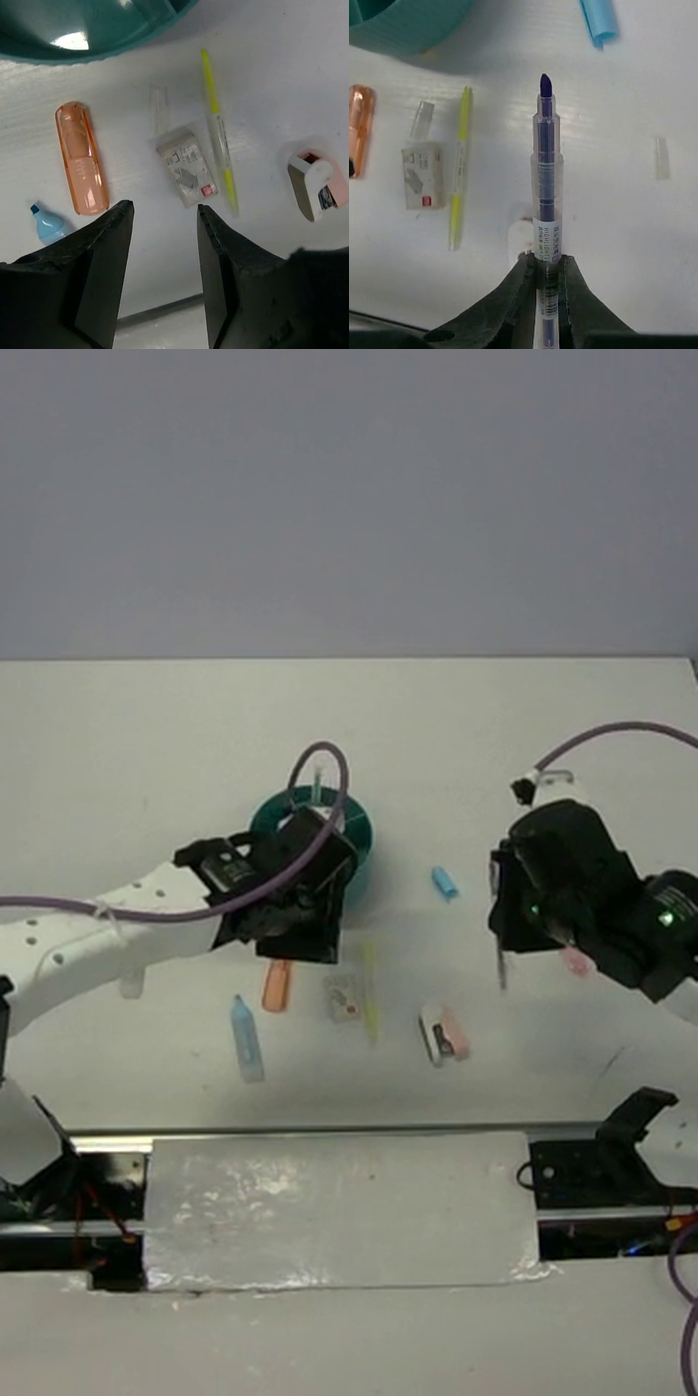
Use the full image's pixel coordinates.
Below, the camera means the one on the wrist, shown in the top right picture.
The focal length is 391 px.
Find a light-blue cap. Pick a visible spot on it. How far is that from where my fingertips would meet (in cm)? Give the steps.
Where the fingertips would meet: at (547, 265), depth: about 14.9 cm
Light-blue cap: at (598, 11), depth: about 28.9 cm
Ahead = object depth - fingertip depth = 28.9 - 14.9 = 14.0 cm
Right of the fingertips: about 3.2 cm
Down from the fingertips: about -17.1 cm
Distance = sqrt(ahead^2 + right^2 + down^2) = sqrt(14.0^2 + 3.2^2 + (-17.1)^2) = 22.3 cm
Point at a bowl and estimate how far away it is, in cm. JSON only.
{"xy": [386, 15], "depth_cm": 24.7}
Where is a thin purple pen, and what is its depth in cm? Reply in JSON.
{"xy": [547, 149], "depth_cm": 11.6}
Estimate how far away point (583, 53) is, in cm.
31.2
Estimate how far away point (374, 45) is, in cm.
28.5
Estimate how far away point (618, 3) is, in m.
0.302
